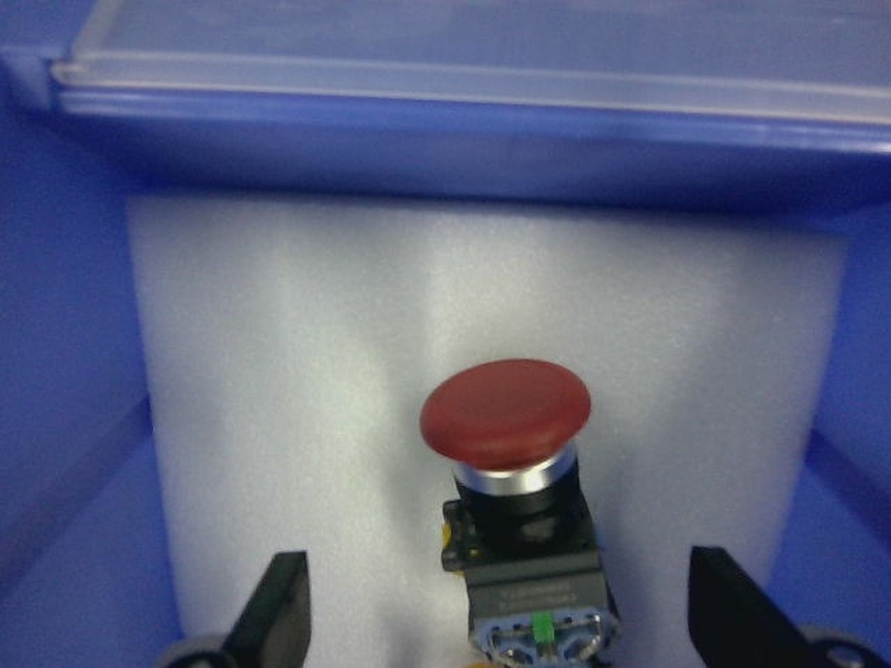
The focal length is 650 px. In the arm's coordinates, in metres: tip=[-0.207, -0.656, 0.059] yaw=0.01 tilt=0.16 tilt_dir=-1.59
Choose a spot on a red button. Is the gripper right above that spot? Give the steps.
Red button: pixel (503, 416)
Where the gripper would land: (495, 567)
Error right in the picture ≈ 0.002 m
Error up in the picture ≈ 0.041 m
Picture right, in the arm's axes = (cos(yaw), sin(yaw)) = (cos(0.01), sin(0.01)) = (1.000, 0.010)
Picture up, in the arm's axes = (-sin(yaw), cos(yaw)) = (-0.010, 1.000)
Move = error right × picture right + error up × picture up = 0.002 × (1.000, 0.010) + 0.041 × (-0.010, 1.000) = (0.002, 0.041) m
Goal = tip + move = (-0.207, -0.656) + (0.002, 0.041) = (-0.205, -0.615) m
Distance to move = √(0.002² + 0.041²) = 0.041 m
Lined up (within 0.02 m)? 0.041 ≥ 0.02, so no
